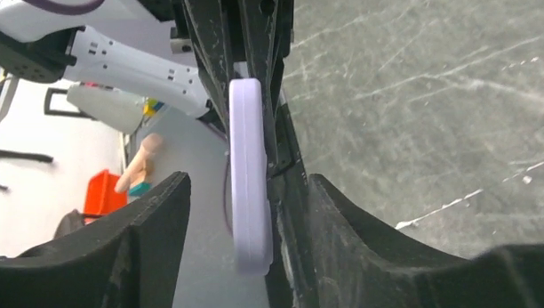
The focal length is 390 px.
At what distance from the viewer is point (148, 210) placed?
0.102 meters

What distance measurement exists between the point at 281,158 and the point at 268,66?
1.459ft

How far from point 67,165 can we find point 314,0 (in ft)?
7.857

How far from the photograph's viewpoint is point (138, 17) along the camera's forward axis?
1.102ft

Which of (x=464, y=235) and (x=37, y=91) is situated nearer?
(x=464, y=235)

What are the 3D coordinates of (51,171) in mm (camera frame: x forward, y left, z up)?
(2484, 1448, -113)

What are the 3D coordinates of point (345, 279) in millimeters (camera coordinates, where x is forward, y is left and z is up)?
(81, -15, -26)

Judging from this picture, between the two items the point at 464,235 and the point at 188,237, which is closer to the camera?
the point at 464,235

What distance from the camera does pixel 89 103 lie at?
1.024 metres

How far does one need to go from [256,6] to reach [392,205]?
0.359 meters

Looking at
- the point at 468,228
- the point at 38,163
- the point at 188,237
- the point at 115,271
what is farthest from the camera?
the point at 38,163

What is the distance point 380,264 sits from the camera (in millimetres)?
63

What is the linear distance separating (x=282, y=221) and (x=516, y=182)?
0.320 meters

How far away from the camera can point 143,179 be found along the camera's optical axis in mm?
946

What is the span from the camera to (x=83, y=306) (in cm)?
6.5

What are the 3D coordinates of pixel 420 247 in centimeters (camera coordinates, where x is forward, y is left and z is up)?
(8.0, -3.0, -1.9)

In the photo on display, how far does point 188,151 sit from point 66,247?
80.2cm

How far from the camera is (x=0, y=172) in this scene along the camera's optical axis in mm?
2320

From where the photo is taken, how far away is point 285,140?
0.641 m

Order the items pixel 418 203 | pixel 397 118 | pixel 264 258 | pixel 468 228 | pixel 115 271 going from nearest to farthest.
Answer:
pixel 115 271
pixel 264 258
pixel 468 228
pixel 418 203
pixel 397 118

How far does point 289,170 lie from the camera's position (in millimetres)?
621

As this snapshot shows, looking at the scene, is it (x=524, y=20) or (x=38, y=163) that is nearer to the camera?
(x=524, y=20)

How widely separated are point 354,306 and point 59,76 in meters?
0.492
